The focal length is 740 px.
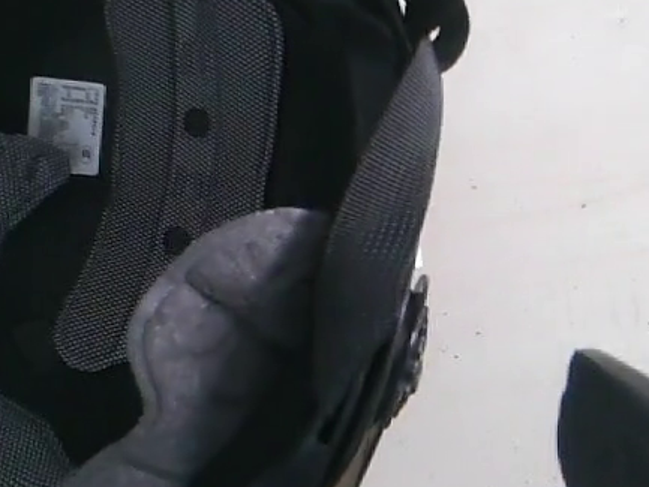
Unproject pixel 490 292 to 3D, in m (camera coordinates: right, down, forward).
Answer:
(0.067, 0.020, 0.308)

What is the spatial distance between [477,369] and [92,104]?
0.631ft

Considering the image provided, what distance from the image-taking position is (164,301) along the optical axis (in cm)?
16.7

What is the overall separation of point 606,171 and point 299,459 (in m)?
0.20

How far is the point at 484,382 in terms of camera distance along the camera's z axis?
302 millimetres

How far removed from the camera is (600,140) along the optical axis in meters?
0.31

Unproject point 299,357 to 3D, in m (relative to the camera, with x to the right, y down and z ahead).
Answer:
(-0.006, 0.027, 0.179)

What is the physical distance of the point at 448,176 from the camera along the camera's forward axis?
0.32 metres

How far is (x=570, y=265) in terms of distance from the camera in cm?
30.3

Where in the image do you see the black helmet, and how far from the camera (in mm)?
[224,306], 173 mm

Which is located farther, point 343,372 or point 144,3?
point 144,3

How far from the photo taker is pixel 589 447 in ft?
0.33

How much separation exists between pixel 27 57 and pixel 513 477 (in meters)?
0.26

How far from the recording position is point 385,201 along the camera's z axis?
165 millimetres

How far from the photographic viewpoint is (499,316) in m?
0.31

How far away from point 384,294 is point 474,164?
6.72 inches

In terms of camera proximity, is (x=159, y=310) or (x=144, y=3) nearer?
(x=159, y=310)
